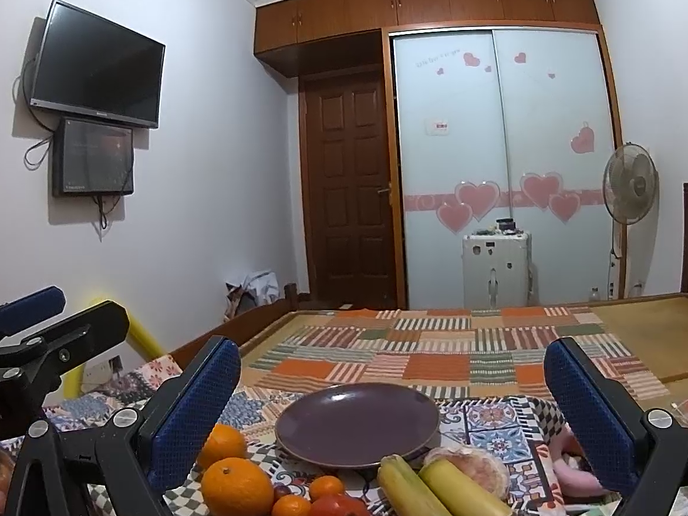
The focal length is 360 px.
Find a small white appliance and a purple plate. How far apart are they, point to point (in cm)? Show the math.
Small white appliance: at (496, 263), depth ≈ 189.6 cm
Purple plate: at (350, 425), depth ≈ 40.8 cm
Offset in the image plane ≈ 63.2 cm
Depth offset = 189.6 - 40.8 = 148.8 cm
Total distance = √(offset in the image plane² + depth offset²) = √(63.2² + 148.8²) = 161.7 cm
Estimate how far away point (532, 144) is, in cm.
215.3
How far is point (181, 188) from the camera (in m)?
1.698
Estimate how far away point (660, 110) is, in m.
1.456
